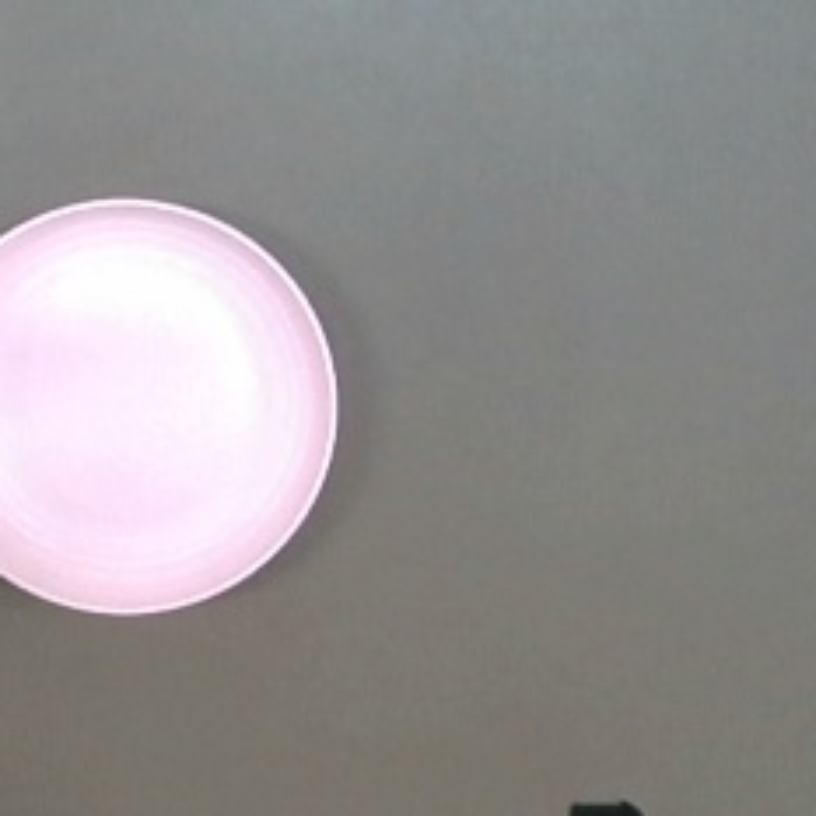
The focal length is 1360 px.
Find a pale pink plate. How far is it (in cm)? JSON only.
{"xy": [124, 390], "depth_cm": 64.6}
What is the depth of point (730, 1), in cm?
63.9
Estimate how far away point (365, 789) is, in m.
0.691
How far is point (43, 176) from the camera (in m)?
0.635
